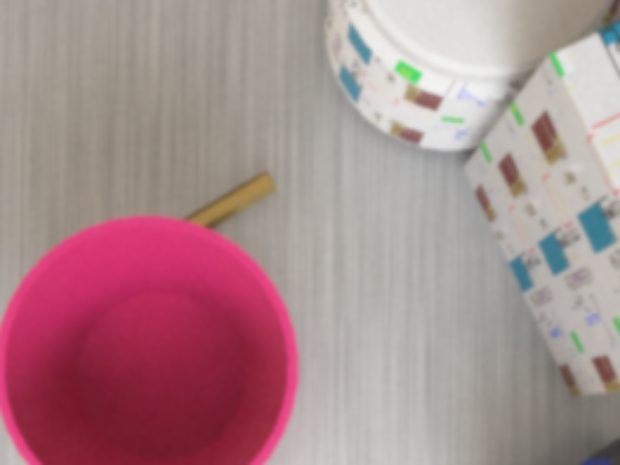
Q1. Say whether the point at (305, 12) is located less than 31 cm from the camera that shot this.
A1. No

Q2. Say whether the cup seen at (147, 369) is located less than 40 cm from the camera that shot this.
A2. No

Q3. Say whether the point at (564, 291) is located less than 90 cm from the camera that shot this.
A3. Yes

Q4. Say whether the point at (510, 421) is located less than 100 cm from the camera that shot this.
A4. Yes

